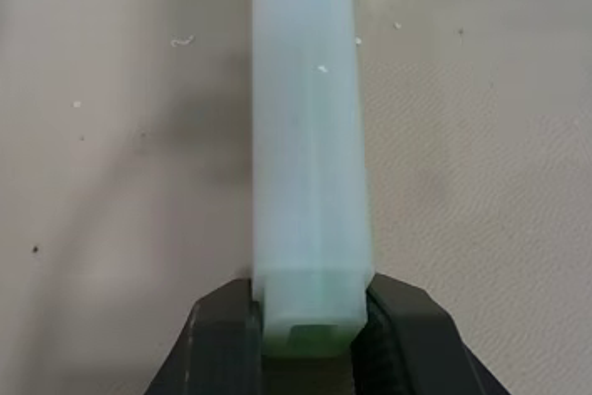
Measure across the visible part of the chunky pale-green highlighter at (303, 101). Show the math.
True span ≈ 1.5 cm
Opposite edges: (254, 102), (361, 101)
Span in pixels = √((361 − 254)² + (102 − 101)²) = 107 px
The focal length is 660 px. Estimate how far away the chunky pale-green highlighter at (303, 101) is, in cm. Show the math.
Distance = focal length × true span / span in pixels = 660 × 1.5 / 107 = 9.3 cm
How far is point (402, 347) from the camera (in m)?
0.07
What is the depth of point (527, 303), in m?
0.10
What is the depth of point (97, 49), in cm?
12.5
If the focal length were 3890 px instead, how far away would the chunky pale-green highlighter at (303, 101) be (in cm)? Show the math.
Distance = focal length × true span / span in pixels = 3890 × 1.5 / 107 = 54.5 cm
